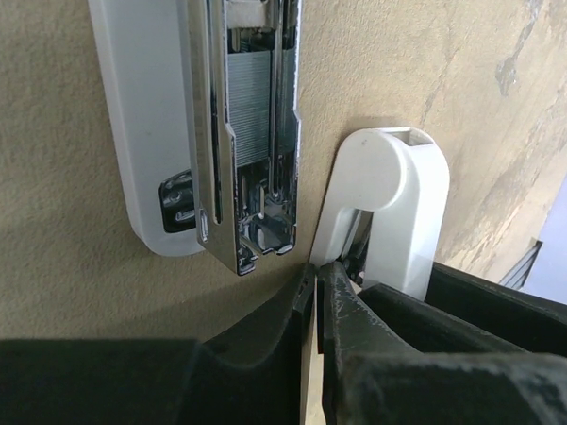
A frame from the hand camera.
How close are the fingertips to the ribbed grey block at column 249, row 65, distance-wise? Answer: 96 mm
